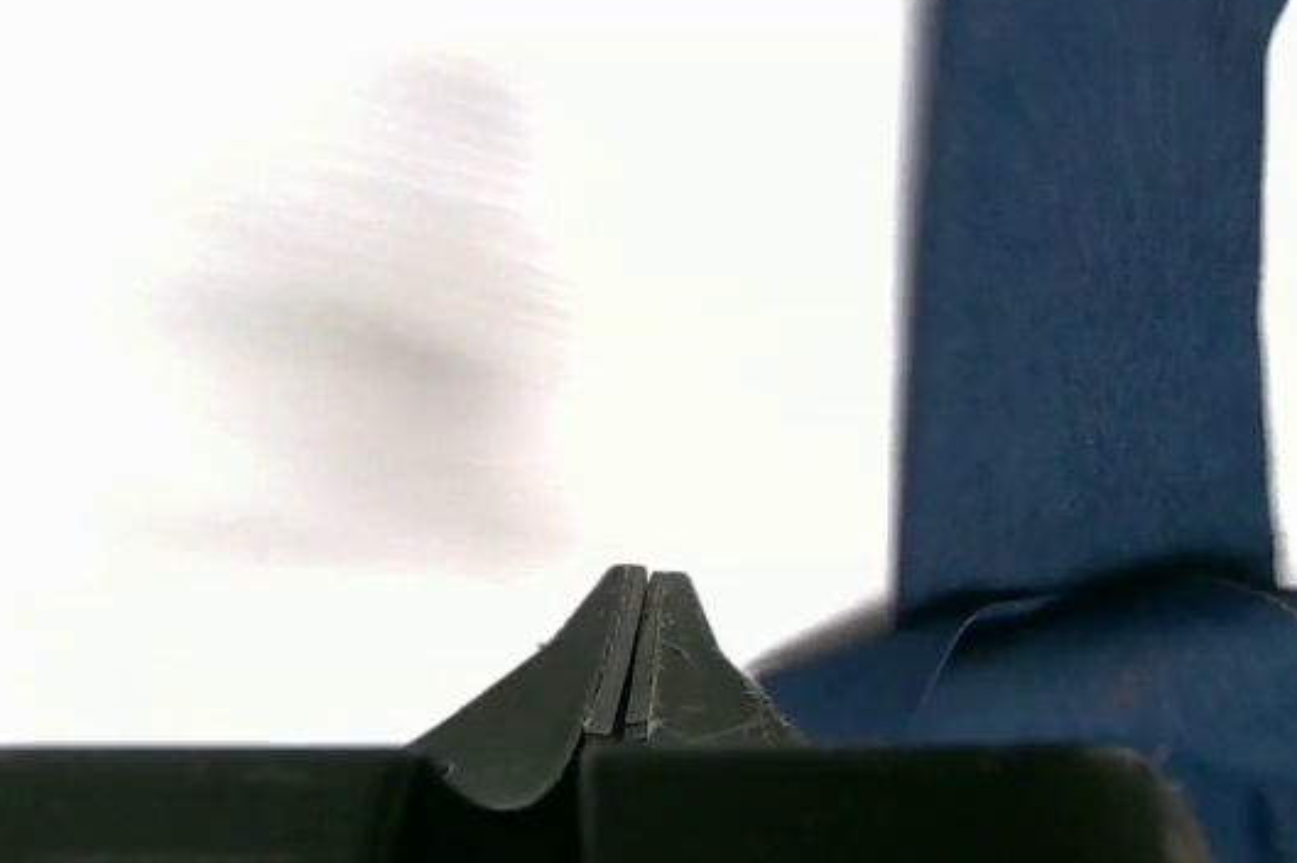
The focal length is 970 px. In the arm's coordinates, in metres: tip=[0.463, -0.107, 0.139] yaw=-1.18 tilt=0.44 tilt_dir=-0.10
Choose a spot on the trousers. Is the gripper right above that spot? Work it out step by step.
Trousers: pixel (1089, 596)
Spot straight below the gripper: (568, 333)
Gap right in the image ≈ 0.169 m
Gap up in the image ≈ -0.104 m
Image right, in the arm's axes = (cos(yaw), sin(yaw)) = (cos(-1.18), sin(-1.18)) = (0.381, -0.925)
Image up, in the arm's axes = (-sin(yaw), cos(yaw)) = (0.925, 0.381)
Move = gap right * image right + gap up * image up = 0.169 * (0.381, -0.925) + (-0.104) * (0.925, 0.381) = (-0.032, -0.196) m
New position = tip + move = (0.463, -0.107) + (-0.032, -0.196) = (0.431, -0.303) m
Length of the move = sqrt((-0.032)^2 + (-0.196)^2) = 0.199 m
Lined up (within 0.02 m)? 0.199 >= 0.02, so no
